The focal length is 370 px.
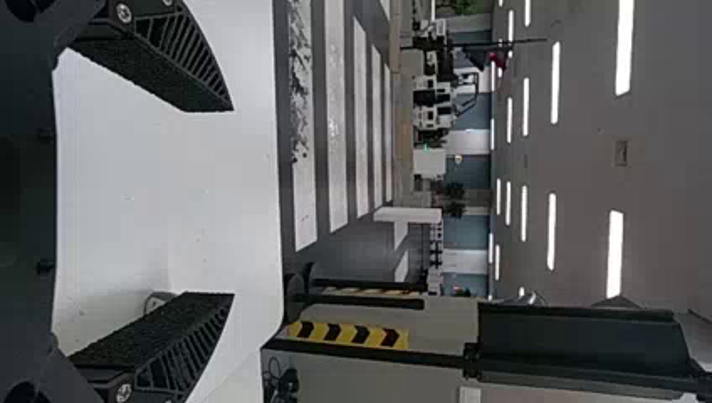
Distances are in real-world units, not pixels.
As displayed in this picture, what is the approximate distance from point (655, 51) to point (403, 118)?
4.664 meters

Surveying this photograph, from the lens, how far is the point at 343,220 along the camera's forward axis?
363.0 centimetres

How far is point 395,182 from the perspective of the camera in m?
6.748

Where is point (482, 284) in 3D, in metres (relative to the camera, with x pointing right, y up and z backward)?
(4.469, -3.132, -13.446)

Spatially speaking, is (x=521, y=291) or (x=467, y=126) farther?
(x=467, y=126)

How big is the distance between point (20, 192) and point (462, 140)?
44.116ft

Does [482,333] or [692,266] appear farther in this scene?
[692,266]

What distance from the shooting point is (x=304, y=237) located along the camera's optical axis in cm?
270.9

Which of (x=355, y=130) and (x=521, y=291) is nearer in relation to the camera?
(x=355, y=130)

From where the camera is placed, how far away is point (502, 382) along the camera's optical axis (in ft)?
4.947

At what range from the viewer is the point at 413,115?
880.6cm

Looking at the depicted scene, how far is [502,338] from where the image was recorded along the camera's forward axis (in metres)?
1.451

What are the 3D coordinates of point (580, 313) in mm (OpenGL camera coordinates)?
(859, -446, -1423)

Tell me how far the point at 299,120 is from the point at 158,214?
2.292 m

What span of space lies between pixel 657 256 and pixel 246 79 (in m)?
3.532

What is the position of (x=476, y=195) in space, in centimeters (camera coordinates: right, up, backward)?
(411.6, 15.5, -1313.5)

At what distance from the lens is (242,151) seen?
56.0 centimetres

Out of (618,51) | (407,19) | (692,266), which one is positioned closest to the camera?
(692,266)

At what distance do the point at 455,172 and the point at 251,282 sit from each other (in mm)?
13123

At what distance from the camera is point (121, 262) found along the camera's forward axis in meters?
0.353

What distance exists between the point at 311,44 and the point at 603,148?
3320mm

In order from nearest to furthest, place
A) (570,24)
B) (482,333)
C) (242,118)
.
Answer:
(242,118) < (482,333) < (570,24)

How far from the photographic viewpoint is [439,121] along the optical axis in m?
9.354
